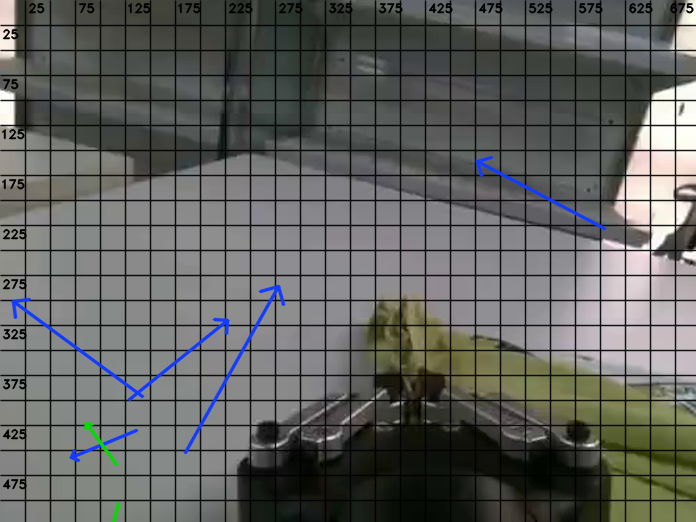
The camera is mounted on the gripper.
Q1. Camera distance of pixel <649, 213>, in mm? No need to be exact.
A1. 1313 mm.

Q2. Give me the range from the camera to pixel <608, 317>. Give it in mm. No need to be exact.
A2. Close to 349 mm.

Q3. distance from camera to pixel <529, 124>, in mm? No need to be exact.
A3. Pixel <529, 124> sits about 1312 mm away.

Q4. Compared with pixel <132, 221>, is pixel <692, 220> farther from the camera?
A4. Yep.

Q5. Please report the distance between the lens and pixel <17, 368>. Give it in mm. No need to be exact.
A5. Approximately 189 mm.

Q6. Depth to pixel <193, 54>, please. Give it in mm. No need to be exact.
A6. Depth: 1470 mm.

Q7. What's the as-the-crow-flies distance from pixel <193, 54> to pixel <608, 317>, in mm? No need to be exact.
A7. About 1472 mm apart.

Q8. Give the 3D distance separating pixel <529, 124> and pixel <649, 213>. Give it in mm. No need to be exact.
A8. ~446 mm

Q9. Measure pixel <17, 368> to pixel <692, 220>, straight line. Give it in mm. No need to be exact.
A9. Around 1081 mm, point to point.

